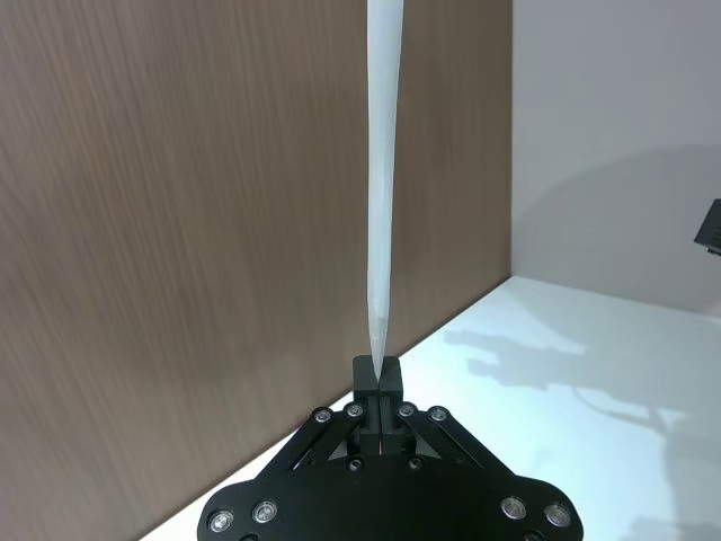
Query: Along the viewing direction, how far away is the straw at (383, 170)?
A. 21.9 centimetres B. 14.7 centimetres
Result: B
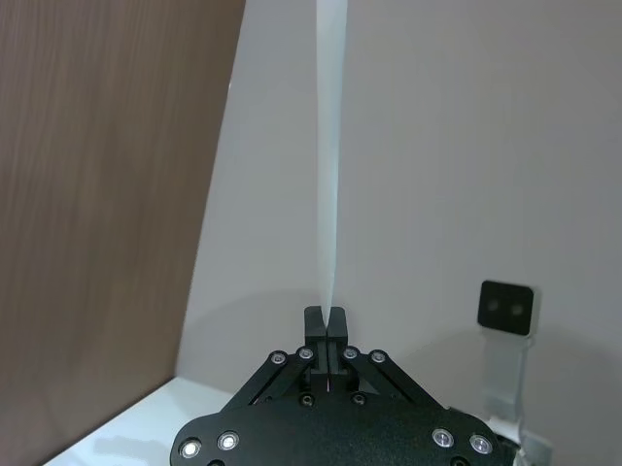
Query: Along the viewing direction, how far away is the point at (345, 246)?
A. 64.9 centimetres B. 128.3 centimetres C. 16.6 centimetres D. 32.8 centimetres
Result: A
